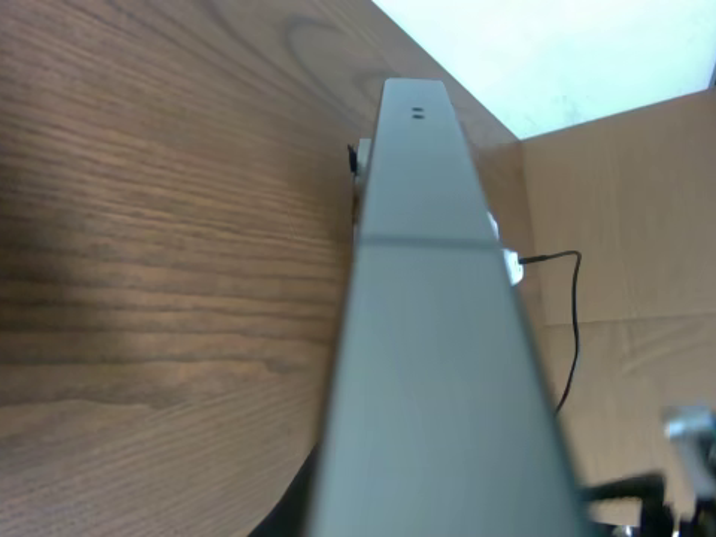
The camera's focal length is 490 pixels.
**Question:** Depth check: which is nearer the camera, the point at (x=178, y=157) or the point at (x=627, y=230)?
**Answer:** point at (x=178, y=157)

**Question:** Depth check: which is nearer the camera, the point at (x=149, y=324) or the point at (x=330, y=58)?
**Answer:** point at (x=149, y=324)

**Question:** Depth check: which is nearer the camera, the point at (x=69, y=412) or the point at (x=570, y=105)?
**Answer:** point at (x=69, y=412)

